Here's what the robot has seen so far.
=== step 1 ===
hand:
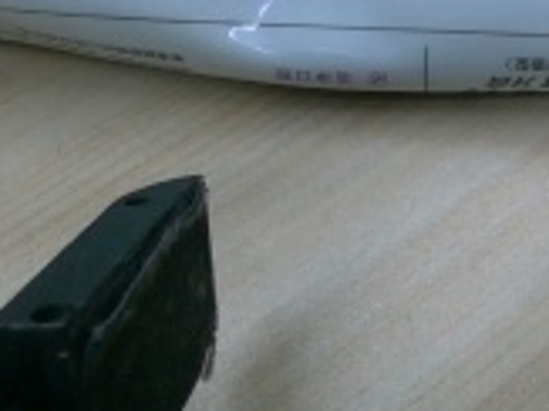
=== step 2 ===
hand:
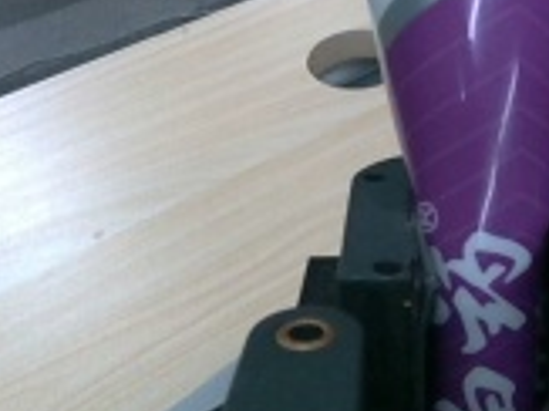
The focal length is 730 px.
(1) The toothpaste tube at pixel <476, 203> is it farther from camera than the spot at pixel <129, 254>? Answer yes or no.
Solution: no
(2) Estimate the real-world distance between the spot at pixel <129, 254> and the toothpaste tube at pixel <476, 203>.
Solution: 22.5 centimeters
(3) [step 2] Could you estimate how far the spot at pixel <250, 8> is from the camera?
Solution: 40.6 centimeters
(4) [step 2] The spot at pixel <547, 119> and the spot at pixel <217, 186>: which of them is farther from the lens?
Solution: the spot at pixel <217, 186>
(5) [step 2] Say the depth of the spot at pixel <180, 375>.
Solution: 25.1 centimeters
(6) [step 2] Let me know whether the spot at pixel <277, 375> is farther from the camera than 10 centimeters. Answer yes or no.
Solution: no
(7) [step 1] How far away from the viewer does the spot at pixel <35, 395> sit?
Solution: 6.8 centimeters
